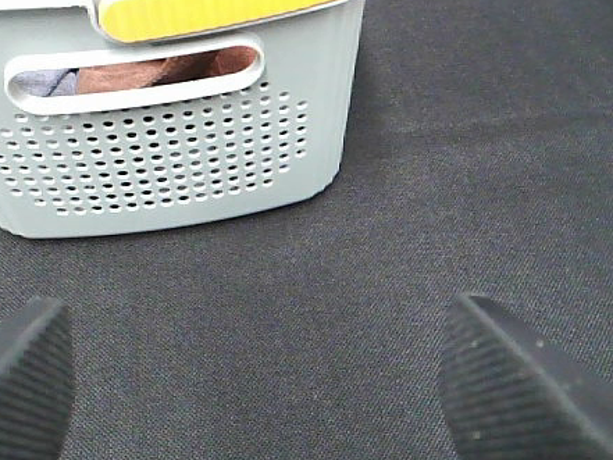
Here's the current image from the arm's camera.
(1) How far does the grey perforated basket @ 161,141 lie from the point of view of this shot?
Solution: 35.5 centimetres
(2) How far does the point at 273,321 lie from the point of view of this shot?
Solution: 39.7 centimetres
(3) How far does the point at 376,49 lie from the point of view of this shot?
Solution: 53.8 centimetres
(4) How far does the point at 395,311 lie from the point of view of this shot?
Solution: 40.4 centimetres
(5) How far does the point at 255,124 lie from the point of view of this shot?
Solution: 36.3 centimetres
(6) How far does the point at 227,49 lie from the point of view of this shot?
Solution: 34.3 centimetres
